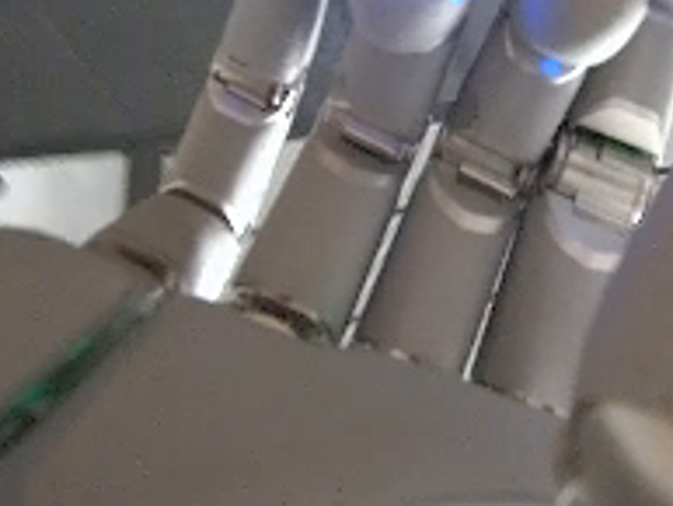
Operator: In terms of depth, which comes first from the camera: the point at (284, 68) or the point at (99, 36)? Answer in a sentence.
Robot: Depth-wise, of the point at (284, 68) and the point at (99, 36), the nearer is the point at (284, 68).
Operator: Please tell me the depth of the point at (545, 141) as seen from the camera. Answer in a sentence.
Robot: The point at (545, 141) is at a depth of 11.6 cm.
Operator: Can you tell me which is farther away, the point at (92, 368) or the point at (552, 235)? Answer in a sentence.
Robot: In this photo, of the point at (92, 368) and the point at (552, 235), the more distant one is the point at (552, 235).
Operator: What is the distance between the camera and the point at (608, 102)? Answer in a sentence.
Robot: The camera sees the point at (608, 102) at a depth of 11.6 cm.
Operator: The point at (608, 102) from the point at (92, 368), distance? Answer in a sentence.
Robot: The actual distance between the point at (608, 102) and the point at (92, 368) is close to 8.3 cm.
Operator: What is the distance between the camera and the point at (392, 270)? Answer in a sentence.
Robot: The estimated depth of the point at (392, 270) from the camera is 11.6 cm.
